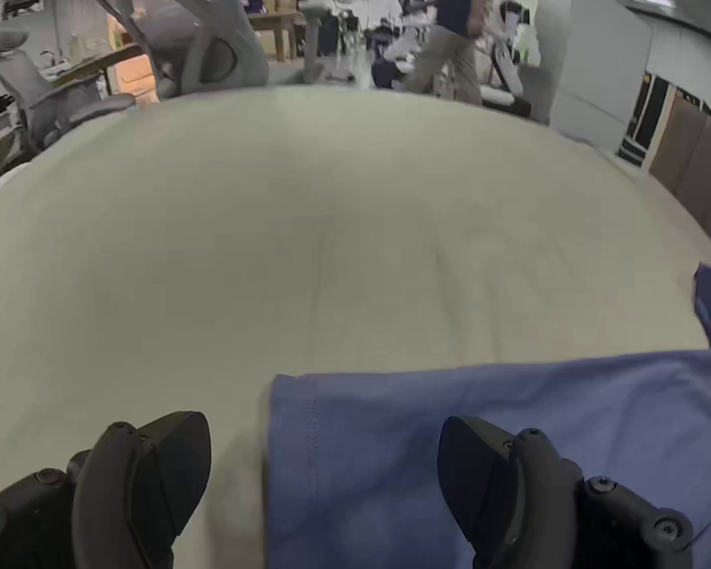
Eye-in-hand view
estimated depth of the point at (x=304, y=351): 5.3 inches.
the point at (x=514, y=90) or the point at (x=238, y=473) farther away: The point at (x=514, y=90).
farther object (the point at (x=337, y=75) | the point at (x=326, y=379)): The point at (x=337, y=75).
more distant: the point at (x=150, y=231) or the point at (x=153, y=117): The point at (x=153, y=117).
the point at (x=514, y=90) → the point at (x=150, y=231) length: 118.5 inches.
